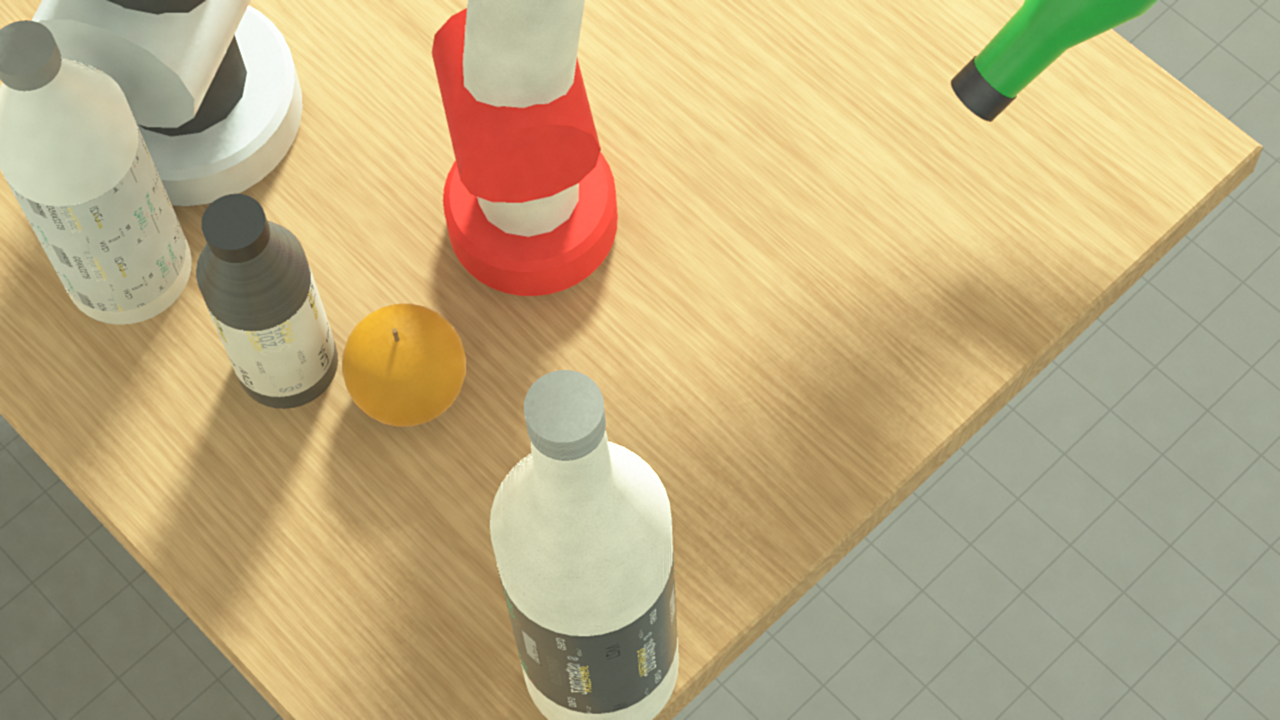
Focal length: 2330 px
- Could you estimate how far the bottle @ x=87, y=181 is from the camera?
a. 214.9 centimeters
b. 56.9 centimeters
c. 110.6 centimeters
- c.
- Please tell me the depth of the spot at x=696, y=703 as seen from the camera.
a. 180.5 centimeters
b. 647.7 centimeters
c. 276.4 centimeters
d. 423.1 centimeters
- a.
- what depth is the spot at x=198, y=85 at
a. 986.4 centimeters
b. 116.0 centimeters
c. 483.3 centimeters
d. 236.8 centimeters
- b.
